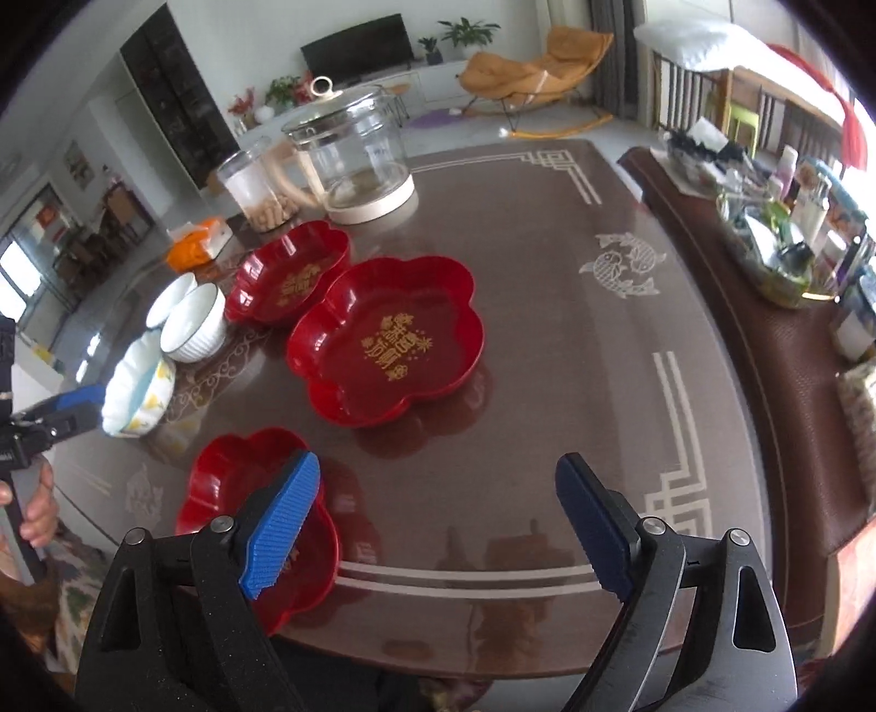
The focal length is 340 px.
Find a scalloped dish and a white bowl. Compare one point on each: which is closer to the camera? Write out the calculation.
Scalloped dish: at (393, 334), depth ≈ 31.3 cm
White bowl: at (144, 377), depth ≈ 39.3 cm
Depths: 31.3 < 39.3
Closer to the camera: scalloped dish
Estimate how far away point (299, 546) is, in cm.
22.4
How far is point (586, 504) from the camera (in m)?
0.084
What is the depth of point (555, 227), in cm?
35.7
